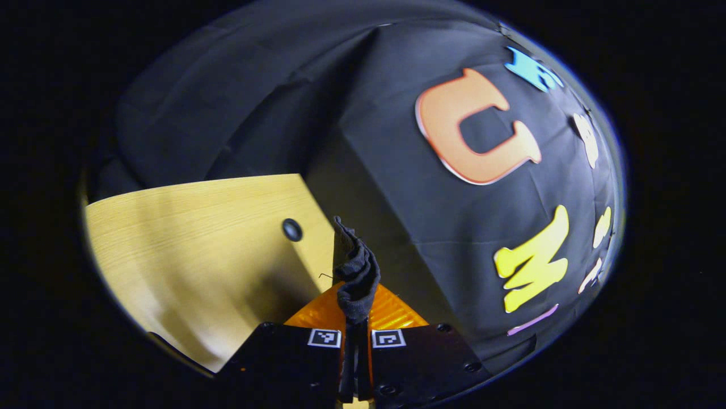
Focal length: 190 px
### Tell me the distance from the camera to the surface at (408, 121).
13.2 inches

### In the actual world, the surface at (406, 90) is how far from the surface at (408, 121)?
3.7 inches

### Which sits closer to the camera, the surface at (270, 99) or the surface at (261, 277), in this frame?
The surface at (261, 277)

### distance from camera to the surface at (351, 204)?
16.4 inches

